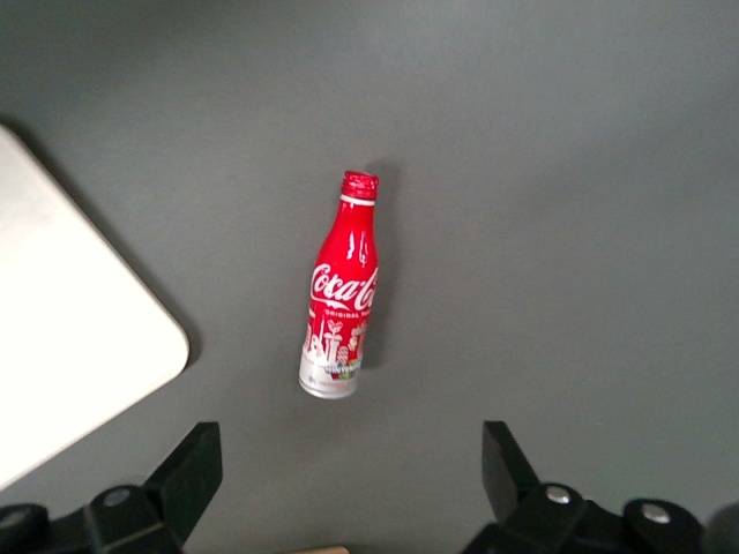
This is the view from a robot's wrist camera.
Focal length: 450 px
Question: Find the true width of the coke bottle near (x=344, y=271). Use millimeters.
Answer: 48

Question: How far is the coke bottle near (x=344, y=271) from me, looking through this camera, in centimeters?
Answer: 33.4

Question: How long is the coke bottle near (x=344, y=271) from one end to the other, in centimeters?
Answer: 18.5

